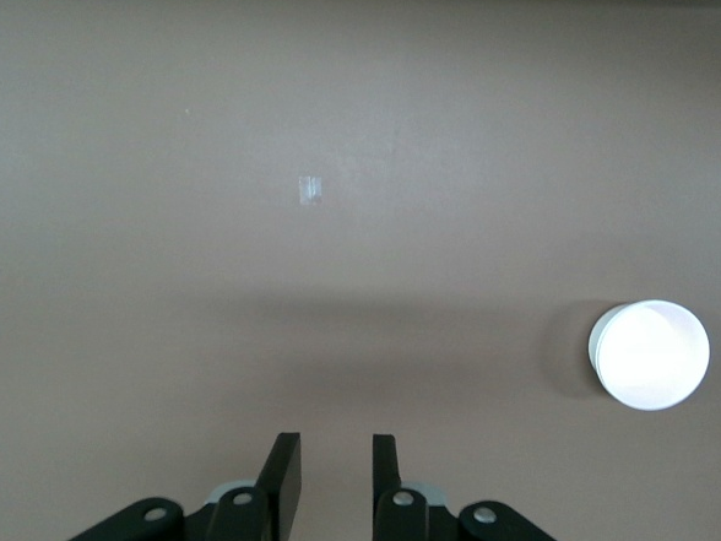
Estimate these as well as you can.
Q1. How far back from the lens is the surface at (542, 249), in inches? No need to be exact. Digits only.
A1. 21

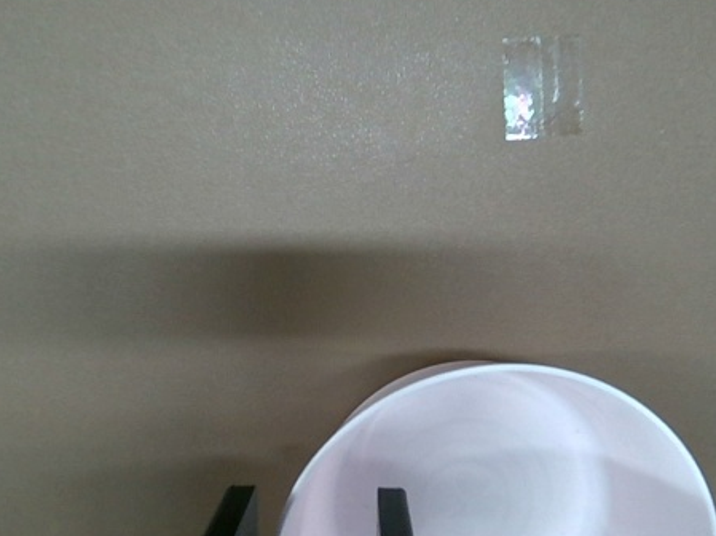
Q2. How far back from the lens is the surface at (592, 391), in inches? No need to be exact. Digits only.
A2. 7

